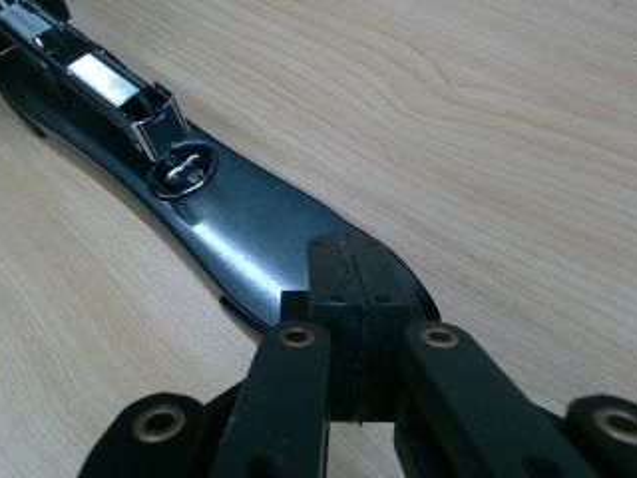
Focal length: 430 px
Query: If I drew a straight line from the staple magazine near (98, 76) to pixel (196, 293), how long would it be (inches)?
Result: 3.5 in
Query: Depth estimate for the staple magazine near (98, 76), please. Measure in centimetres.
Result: 15.8 cm
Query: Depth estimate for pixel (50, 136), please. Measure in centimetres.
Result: 19.5 cm
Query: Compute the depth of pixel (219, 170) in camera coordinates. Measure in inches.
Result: 6.6 in
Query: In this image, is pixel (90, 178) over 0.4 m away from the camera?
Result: no
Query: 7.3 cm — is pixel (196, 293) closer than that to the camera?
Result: no
